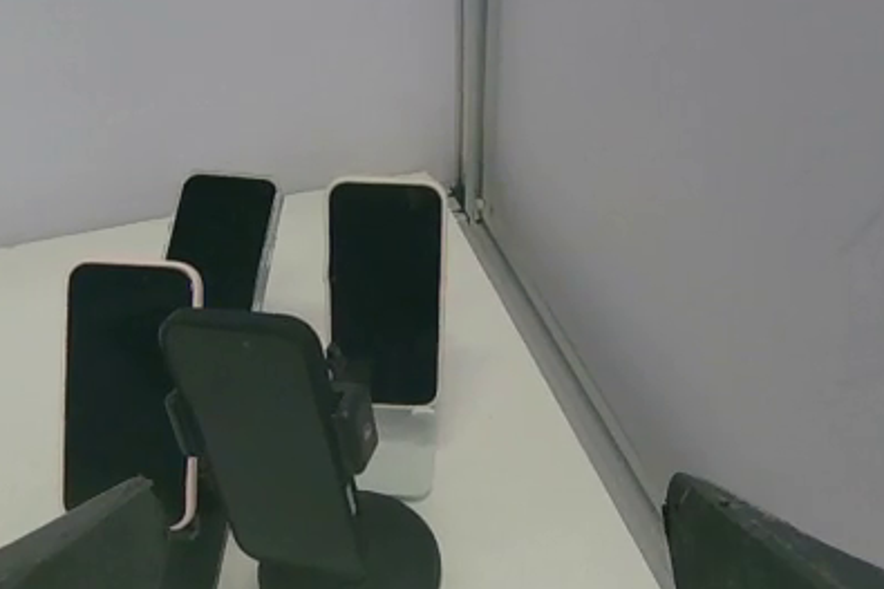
Suppose the gripper grabbed at its current spot and missed the black slab near 265,428; from the camera's view, was the miss to the left or right of the black slab near 265,428?
A: left
B: right
Answer: B
If the gripper swept sideways toward the pink-edged phone near 130,390, which of its sides, left or right, would the gripper reach last, as seen from the camera?
A: right
B: left
Answer: B
Which side of the black slab near 265,428 do I put my fingers on to slide it closer to the gripper, left or right, in the camera view?
A: left
B: right
Answer: A
